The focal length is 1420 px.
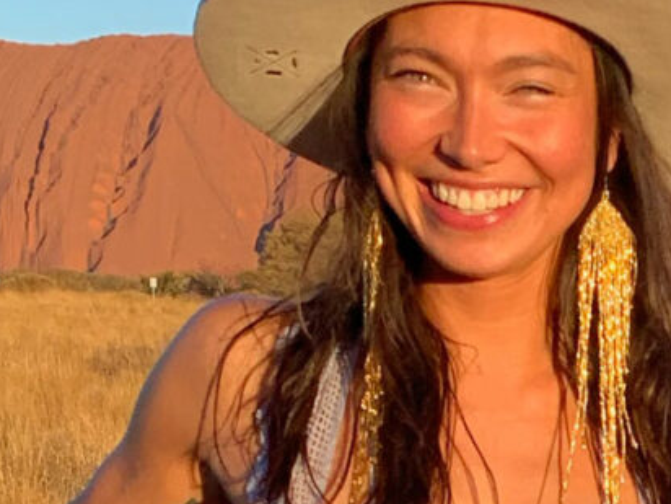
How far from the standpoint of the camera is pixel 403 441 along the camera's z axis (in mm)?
1871

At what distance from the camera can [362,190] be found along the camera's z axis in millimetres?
1956

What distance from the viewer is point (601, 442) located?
6.27 feet

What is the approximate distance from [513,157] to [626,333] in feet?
1.09

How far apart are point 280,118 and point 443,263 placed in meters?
0.48

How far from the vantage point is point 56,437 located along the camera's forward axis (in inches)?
330

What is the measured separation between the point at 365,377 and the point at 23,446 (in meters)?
6.55

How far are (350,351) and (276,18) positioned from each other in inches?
18.3

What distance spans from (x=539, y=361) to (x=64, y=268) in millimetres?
81293

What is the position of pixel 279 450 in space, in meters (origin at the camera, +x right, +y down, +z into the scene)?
(-0.07, 0.26, 1.87)

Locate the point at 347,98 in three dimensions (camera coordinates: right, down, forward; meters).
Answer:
(0.02, -0.22, 2.02)

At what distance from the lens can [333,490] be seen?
1.86m

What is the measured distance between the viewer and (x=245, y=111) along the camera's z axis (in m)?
2.21

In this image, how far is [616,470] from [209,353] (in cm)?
56

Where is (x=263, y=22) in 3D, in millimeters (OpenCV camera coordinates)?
(-99, -317, 1973)

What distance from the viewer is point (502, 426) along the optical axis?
1970mm

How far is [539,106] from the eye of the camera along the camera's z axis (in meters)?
1.80

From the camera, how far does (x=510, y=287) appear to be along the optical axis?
1.96 meters
